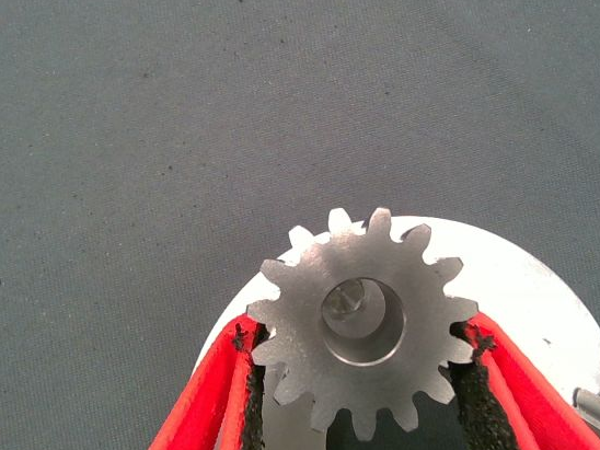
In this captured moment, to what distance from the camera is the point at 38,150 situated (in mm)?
138

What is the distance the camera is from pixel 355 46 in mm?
139

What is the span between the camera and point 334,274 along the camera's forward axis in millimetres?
75

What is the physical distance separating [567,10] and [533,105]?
0.037m

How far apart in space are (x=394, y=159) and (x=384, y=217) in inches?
2.68

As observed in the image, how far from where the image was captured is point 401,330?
0.246 feet

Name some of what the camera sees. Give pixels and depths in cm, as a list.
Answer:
- smaller gear (362, 320): 8.2 cm
- round silver base plate (534, 295): 12.9 cm

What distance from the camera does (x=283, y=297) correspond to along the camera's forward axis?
76 millimetres

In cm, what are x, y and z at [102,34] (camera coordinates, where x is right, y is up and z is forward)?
(-6.5, 6.3, 13.9)

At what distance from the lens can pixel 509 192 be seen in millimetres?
137

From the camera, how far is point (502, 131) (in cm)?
13.8

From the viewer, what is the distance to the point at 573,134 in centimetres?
13.7

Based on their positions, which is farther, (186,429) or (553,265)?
(553,265)

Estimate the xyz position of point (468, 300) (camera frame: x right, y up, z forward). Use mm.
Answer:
(31, -14, 75)

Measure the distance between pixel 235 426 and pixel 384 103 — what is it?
0.109 metres

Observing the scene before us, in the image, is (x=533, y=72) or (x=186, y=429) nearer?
(x=186, y=429)

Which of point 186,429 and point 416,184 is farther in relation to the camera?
point 416,184

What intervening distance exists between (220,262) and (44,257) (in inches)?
2.20
